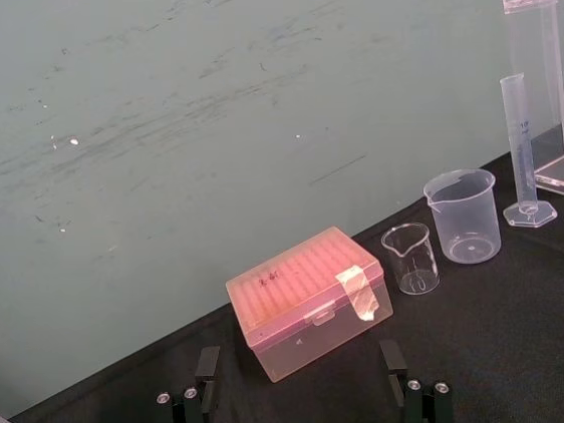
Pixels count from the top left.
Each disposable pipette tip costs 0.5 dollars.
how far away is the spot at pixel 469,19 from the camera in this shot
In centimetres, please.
About 67.9 cm
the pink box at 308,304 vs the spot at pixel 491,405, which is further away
The pink box at 308,304
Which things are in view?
A pink-lidded box, two beakers, a measuring cylinder, a clear plastic object, a grey wall, a black surface and two dark gripper fingers are in view.
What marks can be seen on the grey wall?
Dark scuffs and scratches
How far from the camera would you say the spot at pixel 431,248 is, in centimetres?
About 32.7 cm
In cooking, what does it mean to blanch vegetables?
It means briefly boiling them and then cooling them quickly in ice water.
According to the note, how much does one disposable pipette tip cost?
One disposable pipette tip costs 0.5 dollars.
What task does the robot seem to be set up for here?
Handling lab equipment
